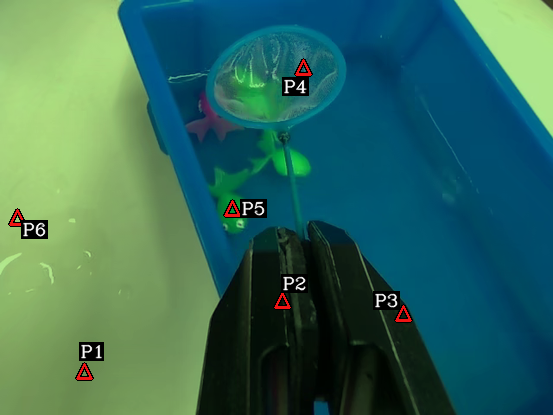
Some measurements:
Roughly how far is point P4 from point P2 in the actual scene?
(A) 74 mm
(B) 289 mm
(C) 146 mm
(C) 146 mm
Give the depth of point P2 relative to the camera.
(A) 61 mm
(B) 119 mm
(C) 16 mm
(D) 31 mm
(A) 61 mm
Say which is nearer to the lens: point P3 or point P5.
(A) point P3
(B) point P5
(A) point P3
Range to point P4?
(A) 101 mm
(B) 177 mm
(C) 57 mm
(B) 177 mm
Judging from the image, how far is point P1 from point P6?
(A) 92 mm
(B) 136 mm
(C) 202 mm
(A) 92 mm
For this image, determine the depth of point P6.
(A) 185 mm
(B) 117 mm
(A) 185 mm
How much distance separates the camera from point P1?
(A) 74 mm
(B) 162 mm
(B) 162 mm
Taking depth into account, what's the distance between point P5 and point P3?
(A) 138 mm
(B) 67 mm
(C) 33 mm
(A) 138 mm
